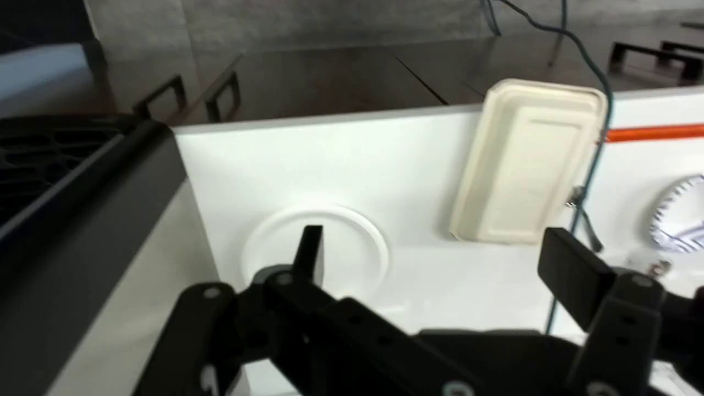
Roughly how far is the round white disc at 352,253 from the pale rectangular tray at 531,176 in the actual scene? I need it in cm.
28.3

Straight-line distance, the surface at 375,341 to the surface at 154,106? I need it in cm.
71.5

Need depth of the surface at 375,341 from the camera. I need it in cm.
8.4

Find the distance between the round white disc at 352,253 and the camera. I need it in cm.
63.5

